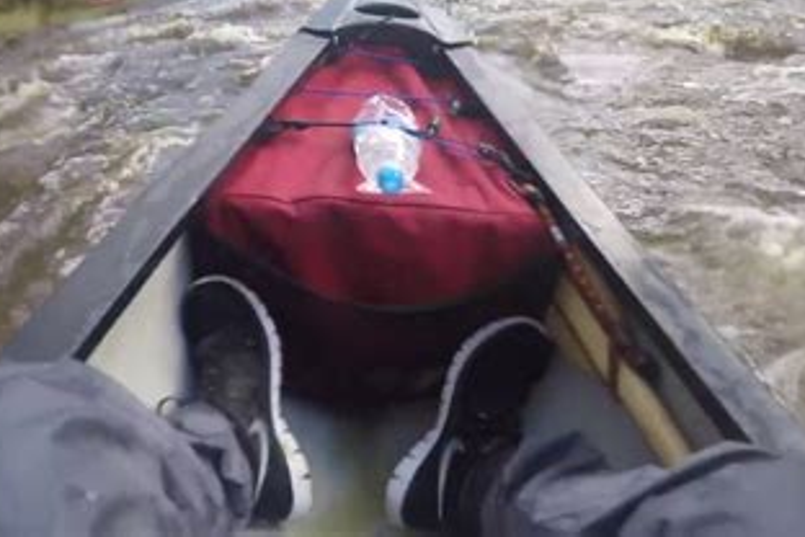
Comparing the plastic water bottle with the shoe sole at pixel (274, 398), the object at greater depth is the plastic water bottle.
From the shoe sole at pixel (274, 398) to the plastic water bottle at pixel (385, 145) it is 37 centimeters.
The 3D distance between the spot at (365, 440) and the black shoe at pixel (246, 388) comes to 20 centimeters.
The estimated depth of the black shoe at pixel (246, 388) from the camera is 144 centimeters.
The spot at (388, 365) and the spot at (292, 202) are 22 centimeters apart.
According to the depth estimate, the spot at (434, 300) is 152 centimeters from the camera.
